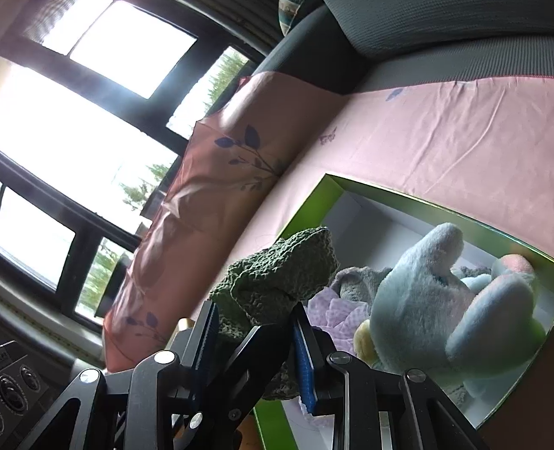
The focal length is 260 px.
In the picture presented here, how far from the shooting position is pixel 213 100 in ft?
4.122

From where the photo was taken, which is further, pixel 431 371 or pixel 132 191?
pixel 132 191

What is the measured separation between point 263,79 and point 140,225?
1.094m

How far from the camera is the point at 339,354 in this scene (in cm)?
7.8

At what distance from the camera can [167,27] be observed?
3.292ft

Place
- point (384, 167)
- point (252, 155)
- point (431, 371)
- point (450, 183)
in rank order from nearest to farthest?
point (431, 371)
point (450, 183)
point (384, 167)
point (252, 155)

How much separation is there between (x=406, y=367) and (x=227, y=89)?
1.458 m

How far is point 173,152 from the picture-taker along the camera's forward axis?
4.131ft

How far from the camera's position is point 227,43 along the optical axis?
1.125 m

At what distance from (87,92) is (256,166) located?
1095 mm

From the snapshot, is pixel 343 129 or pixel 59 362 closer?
pixel 343 129

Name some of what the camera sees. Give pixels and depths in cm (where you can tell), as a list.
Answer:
- green box [344,184]
- plush toy [436,291]: 9.4 cm

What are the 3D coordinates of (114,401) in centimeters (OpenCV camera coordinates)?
(-4.8, 5.2, 5.2)

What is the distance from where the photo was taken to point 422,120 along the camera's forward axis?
312mm

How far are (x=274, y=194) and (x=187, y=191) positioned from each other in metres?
0.243

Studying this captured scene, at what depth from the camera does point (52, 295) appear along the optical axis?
107.5 cm

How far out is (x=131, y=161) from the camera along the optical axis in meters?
1.190

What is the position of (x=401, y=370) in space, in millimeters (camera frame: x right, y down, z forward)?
(57, 62, 91)
